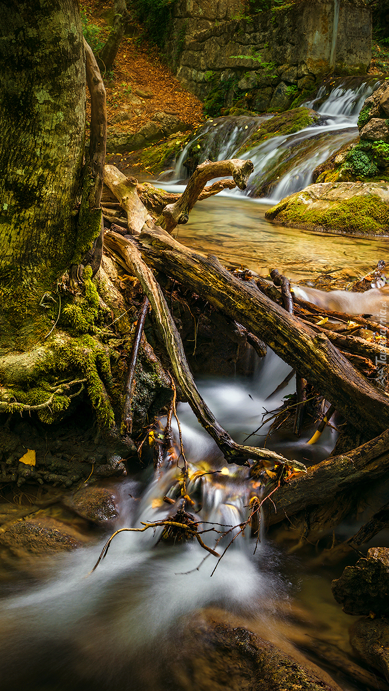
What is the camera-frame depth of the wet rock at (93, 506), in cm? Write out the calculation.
Edge pixels: (63, 503), (115, 504)
True span across the line of sight: about 35.3 cm
Apparent span = sqrt((115 - 63)^2 + (504 - 503)^2) = 52 px
Focal length: about 410 px
Distance = focal length * true span / apparent span = 410 * 35.3 / 52 = 278.3 cm
